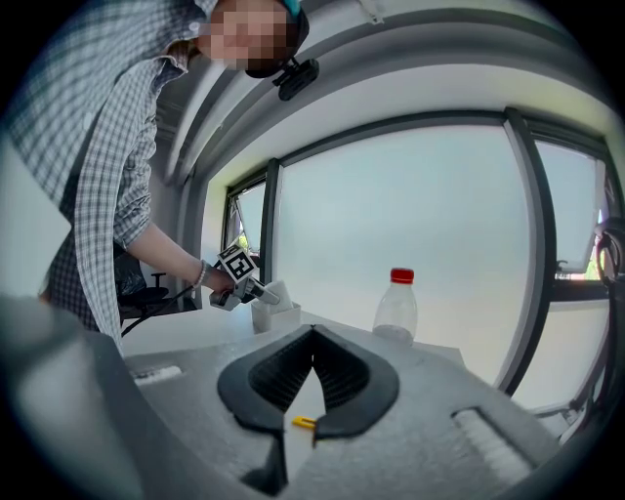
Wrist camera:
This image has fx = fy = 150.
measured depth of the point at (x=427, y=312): 59.8 cm
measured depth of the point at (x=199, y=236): 147.3 cm
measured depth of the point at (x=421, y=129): 60.1 cm
